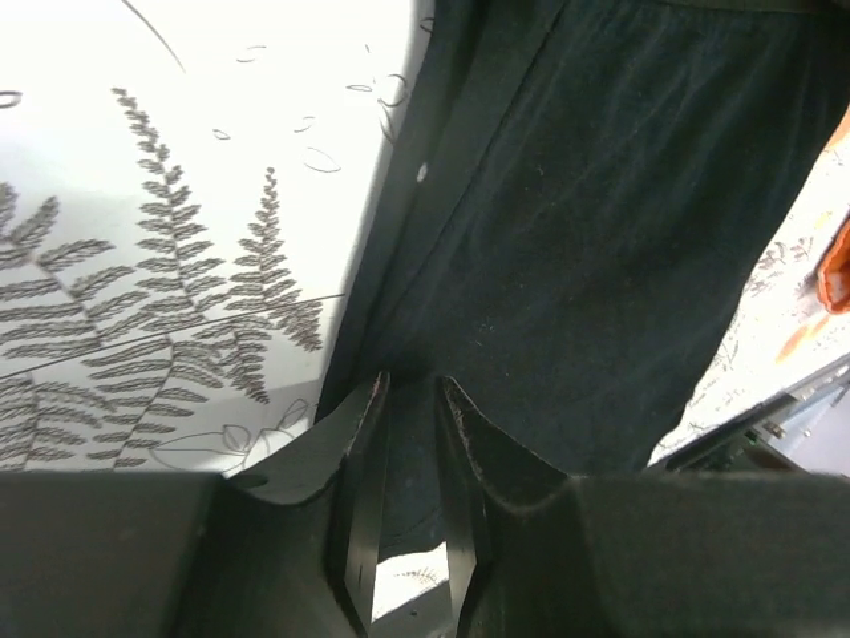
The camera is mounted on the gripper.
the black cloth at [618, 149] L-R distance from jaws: 6cm to the right
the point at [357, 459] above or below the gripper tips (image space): below
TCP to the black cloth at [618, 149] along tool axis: 5cm
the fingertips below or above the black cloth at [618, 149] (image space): below
